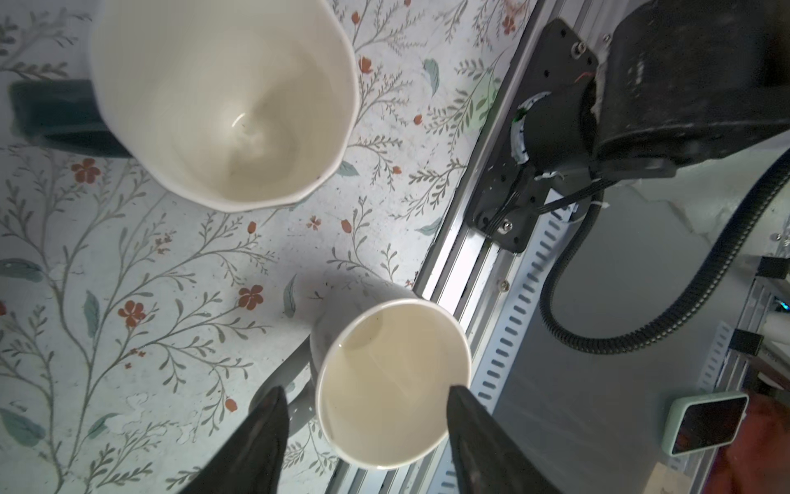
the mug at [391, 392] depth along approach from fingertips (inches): 2.3
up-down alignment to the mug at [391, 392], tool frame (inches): down by 2.8
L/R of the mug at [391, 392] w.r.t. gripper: right
